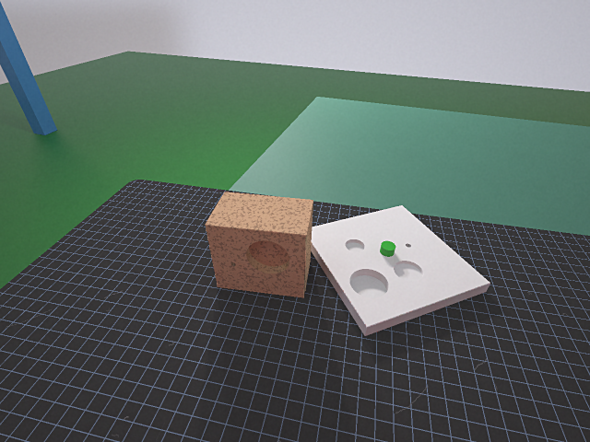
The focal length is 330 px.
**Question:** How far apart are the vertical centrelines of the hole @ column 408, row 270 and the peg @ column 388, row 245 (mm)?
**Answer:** 30

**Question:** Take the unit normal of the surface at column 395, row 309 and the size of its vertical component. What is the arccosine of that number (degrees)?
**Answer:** 0

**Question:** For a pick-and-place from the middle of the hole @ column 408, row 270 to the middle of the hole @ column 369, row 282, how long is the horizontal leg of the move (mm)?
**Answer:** 43

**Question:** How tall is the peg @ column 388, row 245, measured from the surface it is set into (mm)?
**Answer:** 9

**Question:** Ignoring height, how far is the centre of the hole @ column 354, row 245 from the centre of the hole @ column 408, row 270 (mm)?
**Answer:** 58

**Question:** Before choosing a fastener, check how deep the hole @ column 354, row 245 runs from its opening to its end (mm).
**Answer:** 5

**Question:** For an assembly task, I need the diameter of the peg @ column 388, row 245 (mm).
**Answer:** 14

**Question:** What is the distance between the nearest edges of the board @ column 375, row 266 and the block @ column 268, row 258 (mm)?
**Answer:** 6

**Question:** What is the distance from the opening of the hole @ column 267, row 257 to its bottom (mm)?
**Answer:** 9

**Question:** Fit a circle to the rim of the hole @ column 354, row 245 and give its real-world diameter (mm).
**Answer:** 20

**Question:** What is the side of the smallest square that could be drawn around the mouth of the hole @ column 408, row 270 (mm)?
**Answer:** 28

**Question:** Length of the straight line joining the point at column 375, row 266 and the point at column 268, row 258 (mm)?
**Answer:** 106

